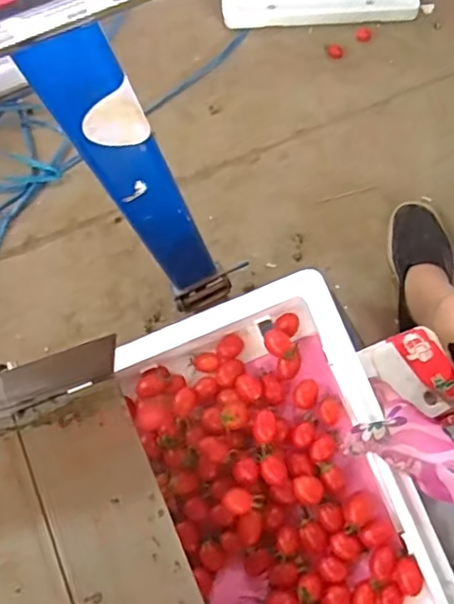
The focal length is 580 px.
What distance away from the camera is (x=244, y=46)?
0.979m

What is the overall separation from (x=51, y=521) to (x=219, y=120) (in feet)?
2.276

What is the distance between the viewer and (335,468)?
54.4 centimetres

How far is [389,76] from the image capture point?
94.8 centimetres

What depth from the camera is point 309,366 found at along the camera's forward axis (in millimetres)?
582

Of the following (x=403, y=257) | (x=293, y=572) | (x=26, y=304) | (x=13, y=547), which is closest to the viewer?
(x=13, y=547)

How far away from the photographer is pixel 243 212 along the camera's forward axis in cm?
91.7

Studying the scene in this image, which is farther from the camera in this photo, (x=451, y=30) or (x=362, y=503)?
(x=451, y=30)

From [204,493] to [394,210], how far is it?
1.664 ft

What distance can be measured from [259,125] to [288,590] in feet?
2.343

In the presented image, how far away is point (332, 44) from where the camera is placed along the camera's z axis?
0.961 metres

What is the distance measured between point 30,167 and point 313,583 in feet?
2.447

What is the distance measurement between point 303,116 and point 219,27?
21.3cm

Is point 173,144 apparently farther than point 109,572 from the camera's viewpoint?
Yes

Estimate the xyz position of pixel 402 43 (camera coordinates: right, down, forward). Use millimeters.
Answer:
(309, -457, 954)

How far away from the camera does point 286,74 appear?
96.9cm

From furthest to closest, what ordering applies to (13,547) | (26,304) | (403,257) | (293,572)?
1. (26,304)
2. (403,257)
3. (293,572)
4. (13,547)

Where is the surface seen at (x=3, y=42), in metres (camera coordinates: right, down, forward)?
(-0.107, -0.130, 0.306)

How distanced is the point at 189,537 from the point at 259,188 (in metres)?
0.533

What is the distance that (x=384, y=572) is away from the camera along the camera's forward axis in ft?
1.690

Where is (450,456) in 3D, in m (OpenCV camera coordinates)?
(0.178, 0.121, 0.445)

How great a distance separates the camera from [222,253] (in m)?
0.917
